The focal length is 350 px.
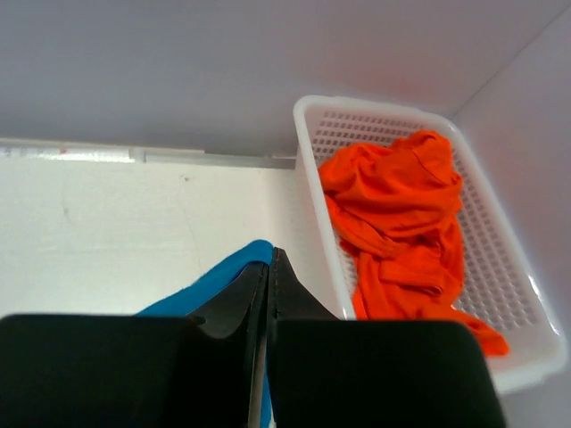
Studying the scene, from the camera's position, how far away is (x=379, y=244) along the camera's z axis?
0.425 m

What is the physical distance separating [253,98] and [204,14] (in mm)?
115

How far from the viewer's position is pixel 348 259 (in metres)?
0.448

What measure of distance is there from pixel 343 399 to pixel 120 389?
19 mm

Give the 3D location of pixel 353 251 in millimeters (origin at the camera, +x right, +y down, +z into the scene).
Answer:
(87, 40, 446)

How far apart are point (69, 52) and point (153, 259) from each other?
212 mm

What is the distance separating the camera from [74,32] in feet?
1.005

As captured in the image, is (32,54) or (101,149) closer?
(32,54)

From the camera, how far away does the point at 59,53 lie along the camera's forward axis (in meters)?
0.320

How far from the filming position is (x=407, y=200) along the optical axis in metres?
0.419

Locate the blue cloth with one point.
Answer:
(214, 281)

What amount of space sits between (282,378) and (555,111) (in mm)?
492

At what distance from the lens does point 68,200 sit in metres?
0.368

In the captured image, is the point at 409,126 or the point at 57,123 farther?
the point at 409,126

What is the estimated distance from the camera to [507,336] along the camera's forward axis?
408 mm

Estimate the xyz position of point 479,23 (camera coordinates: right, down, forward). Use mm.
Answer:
(212, -215, 378)

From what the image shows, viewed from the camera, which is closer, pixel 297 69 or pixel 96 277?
pixel 96 277

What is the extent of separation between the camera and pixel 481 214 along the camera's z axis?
0.455 m
